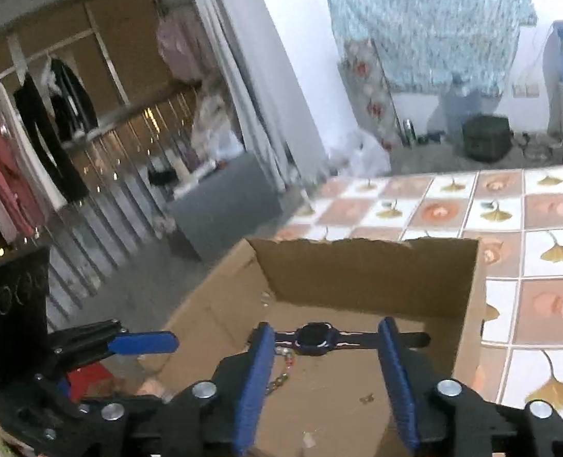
How far back from the lens is pixel 486,34?
(A) 216.3 cm
(B) 78.9 cm
(C) 130.6 cm
C
delta depth pixel 556,75 vs pixel 234,377?
(A) 107.4 cm
(B) 52.2 cm
A
Say the depth of pixel 478,83.
(A) 309.2 cm
(B) 1270.1 cm
(C) 152.5 cm
(D) 626.6 cm
C
Which is closer to the camera if you compare pixel 456,277 and pixel 561,91?
(A) pixel 561,91
(B) pixel 456,277
B
In this photo, does pixel 277,154 lie less than 490 cm from the point the shot was taken from?
(A) No
(B) Yes
B
Tell me the distance between pixel 561,91 and pixel 234,377.
(A) 208.3 cm
(B) 101.2 cm
A
